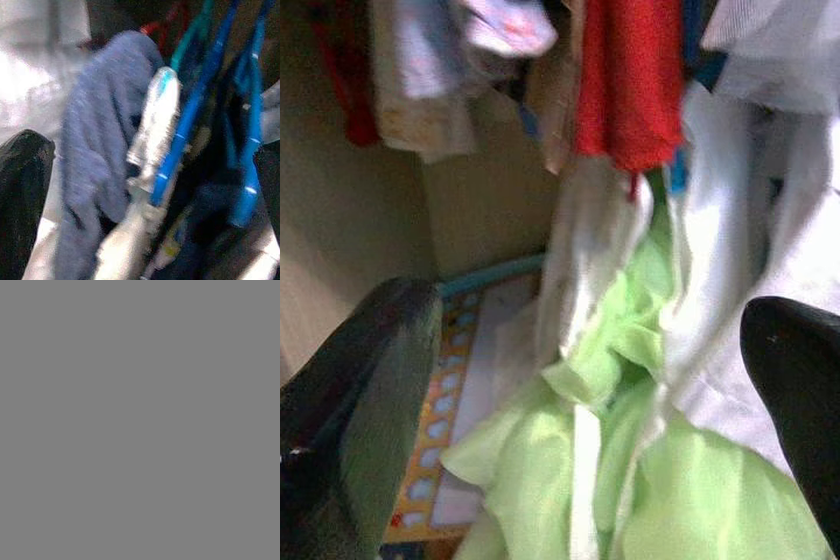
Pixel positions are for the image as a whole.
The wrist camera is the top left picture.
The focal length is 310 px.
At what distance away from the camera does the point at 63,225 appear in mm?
254

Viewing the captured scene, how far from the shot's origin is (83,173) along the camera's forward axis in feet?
0.719

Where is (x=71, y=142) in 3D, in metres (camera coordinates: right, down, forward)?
(-0.046, 0.002, 0.210)

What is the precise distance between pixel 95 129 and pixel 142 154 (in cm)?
4.2

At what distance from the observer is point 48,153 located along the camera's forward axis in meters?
0.094

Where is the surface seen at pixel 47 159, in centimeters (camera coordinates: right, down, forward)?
(-2.8, 0.6, 9.3)

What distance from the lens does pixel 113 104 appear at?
0.225m

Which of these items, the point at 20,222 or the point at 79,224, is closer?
the point at 20,222

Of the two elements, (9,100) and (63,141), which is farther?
(9,100)

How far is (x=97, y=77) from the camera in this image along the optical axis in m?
0.213

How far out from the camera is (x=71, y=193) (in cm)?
22.3

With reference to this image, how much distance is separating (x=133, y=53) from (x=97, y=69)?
3.5 centimetres

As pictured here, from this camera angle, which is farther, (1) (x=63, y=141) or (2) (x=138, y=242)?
(2) (x=138, y=242)

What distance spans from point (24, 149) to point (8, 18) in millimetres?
191

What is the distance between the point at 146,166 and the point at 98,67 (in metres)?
0.082

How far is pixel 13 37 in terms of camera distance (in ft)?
0.831

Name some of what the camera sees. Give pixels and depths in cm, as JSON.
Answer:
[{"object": "grey-blue garment", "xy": [94, 144], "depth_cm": 21.9}]

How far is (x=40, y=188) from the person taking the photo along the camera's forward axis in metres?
0.089
